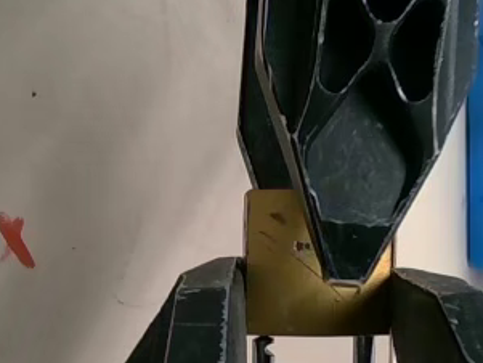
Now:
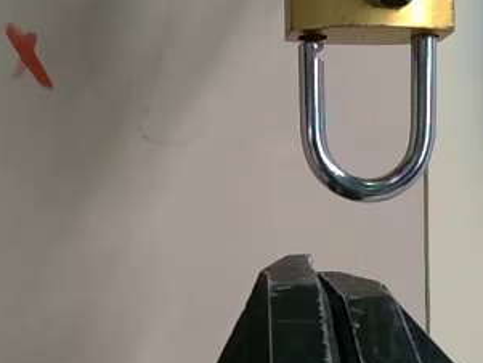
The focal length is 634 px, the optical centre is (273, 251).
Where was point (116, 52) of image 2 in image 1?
[97, 225]
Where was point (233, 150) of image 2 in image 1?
hidden
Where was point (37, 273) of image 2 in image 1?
out of view
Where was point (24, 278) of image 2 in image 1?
out of view
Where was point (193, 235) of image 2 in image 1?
out of view
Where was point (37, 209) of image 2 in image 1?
out of view
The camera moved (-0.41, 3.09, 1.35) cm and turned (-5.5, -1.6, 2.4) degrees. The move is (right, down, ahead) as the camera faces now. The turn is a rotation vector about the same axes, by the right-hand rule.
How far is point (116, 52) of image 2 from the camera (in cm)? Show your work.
In image 1: (97, 225)
Lens distortion: small
Without the rotation = (97, 225) rotated by (5.5, 1.6, -2.4) degrees = (112, 171)
Disparity in y = 171 - 52 = 119 px
Pixels from centre = 171 - 251 = -80 px
Depth = (focal length * move down - pixels from centre * move ahead) / disparity = (634 * 3.09 - (-80) * 1.35) / 119 = (1959.06 - (-108)) / 119 = 2067.06 / 119 = 17.4 cm
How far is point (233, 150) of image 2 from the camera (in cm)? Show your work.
In image 1: hidden, so can't triangulate
Estimated depth: about 20.5 cm
